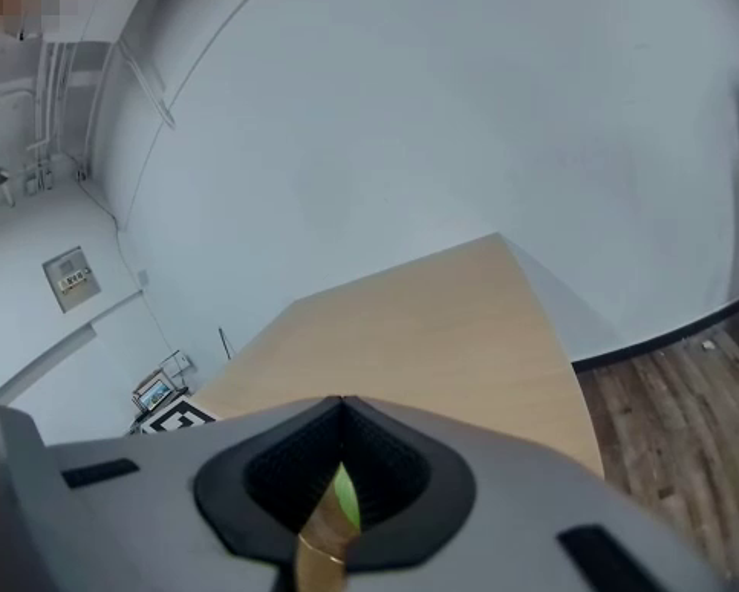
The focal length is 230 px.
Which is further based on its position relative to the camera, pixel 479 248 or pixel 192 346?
pixel 192 346

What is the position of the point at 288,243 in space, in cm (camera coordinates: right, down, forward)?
(-36.6, -23.8, 99.1)

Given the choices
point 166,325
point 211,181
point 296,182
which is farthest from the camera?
point 166,325

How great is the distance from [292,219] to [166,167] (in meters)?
1.004

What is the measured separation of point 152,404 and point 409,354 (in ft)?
7.793

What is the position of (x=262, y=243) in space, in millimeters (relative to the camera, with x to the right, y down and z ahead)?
(-519, -255, 1034)

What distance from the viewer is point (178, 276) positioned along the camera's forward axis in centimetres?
142.8

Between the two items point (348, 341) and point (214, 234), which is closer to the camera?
point (348, 341)

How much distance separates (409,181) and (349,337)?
0.542 metres

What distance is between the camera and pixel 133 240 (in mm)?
1460

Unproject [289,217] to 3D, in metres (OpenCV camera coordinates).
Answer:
(-0.337, -0.338, 0.922)

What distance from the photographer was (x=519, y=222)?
68.5 centimetres

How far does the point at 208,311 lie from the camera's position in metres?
1.493

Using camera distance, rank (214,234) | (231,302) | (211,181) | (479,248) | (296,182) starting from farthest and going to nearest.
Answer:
1. (231,302)
2. (214,234)
3. (211,181)
4. (296,182)
5. (479,248)

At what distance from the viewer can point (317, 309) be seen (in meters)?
0.861

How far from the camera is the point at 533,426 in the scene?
8.27 inches

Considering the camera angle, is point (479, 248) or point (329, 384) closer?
point (329, 384)

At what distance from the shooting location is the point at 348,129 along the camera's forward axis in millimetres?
684

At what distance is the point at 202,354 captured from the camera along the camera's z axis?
1.887 m

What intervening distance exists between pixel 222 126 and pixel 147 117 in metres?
0.790

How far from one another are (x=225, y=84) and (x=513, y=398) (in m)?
1.376

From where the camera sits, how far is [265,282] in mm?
1155

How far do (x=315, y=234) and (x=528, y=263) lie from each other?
2.675ft
